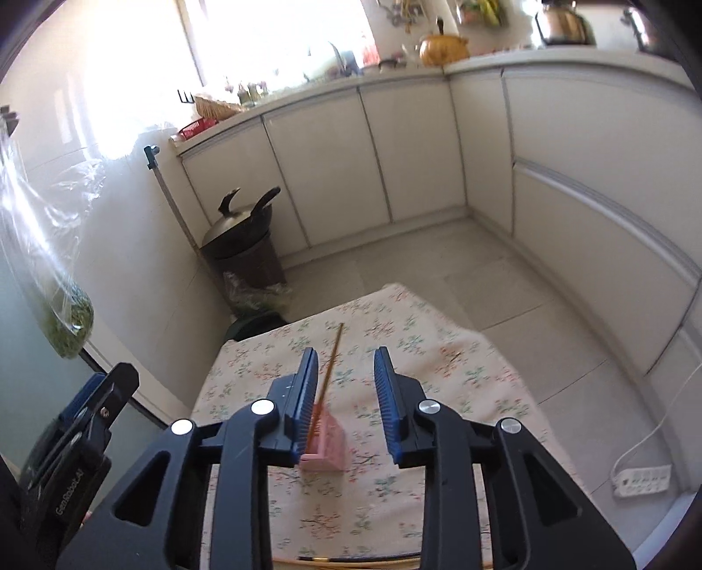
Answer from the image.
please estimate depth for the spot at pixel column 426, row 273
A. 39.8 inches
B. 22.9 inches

A. 39.8 inches

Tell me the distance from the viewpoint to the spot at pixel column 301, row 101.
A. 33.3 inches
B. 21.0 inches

A. 33.3 inches

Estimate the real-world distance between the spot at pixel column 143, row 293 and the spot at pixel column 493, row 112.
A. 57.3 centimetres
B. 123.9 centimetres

B. 123.9 centimetres

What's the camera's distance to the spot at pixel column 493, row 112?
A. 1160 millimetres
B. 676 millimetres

B. 676 millimetres

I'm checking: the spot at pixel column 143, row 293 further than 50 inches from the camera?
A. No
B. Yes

A. No

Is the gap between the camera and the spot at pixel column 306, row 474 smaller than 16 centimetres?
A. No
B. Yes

A. No

